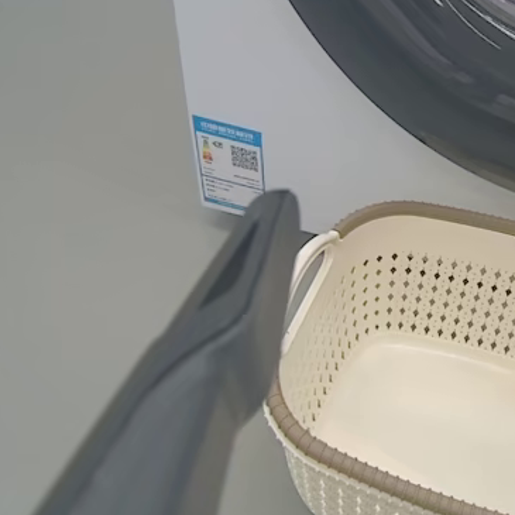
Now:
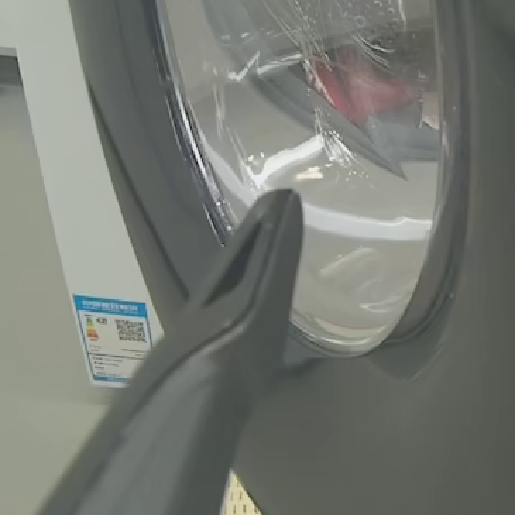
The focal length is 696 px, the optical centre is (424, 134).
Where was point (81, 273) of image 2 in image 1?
[205, 95]
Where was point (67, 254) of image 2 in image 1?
[192, 76]
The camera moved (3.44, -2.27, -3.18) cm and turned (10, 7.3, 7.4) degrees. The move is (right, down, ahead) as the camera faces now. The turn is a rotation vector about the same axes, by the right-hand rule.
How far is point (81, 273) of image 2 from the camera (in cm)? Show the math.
Same point in image 1: (205, 95)
Lens distortion: small
Corrected for the turn = (205, 95) rotated by (-10, -7.3, -7.4) degrees = (105, 254)
Parallax in x = 105 − 81 = 24 px
Pixels from centre = 105 − 424 = -319 px
Depth = (focal length × move right − pixels from centre × move ahead) ÷ parallax = (696 × 3.44 − (-319) × (-3.18)) ÷ 24 = (2394.24 − 1014.42) ÷ 24 = 1379.82 ÷ 24 = 57.5 cm
